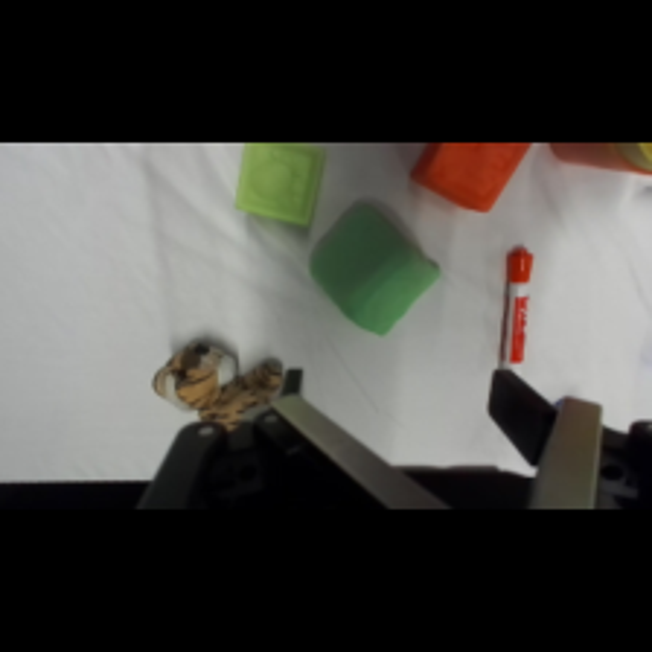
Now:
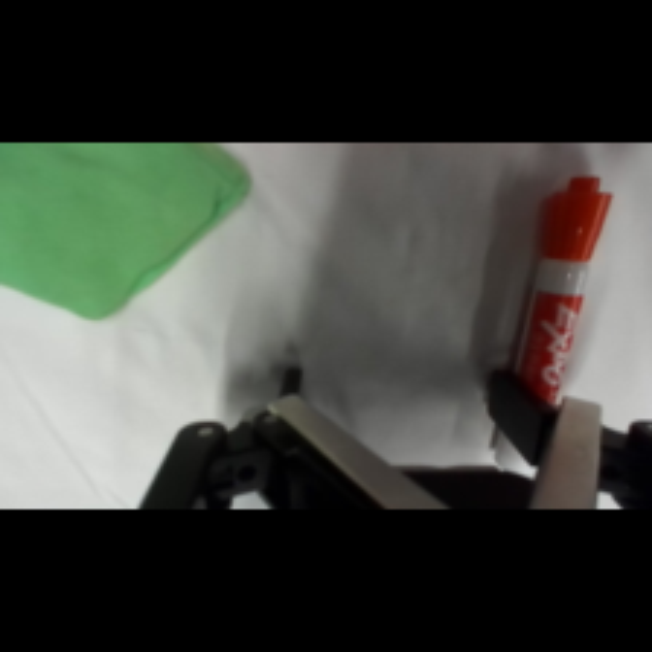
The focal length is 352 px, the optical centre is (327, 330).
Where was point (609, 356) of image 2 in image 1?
[599, 306]
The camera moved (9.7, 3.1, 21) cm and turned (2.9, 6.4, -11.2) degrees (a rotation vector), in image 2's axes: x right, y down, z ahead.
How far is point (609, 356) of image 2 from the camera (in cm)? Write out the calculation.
Match in image 1: (599, 306)
Lens distortion: small
Corrected for the turn = (599, 306) rotated by (-2.9, -6.4, 11.2) degrees = (539, 371)
Parallax in x = 539 - 609 = -70 px
Pixels from centre = 539 - 327 = 212 px
Depth = (focal length * move right - pixels from centre * move ahead) / parallax = (352 * 9.7 - 212 * 21) / (-70) = (3414.4 - 4452) / (-70) = -1037.6 / (-70) = 14.8 cm
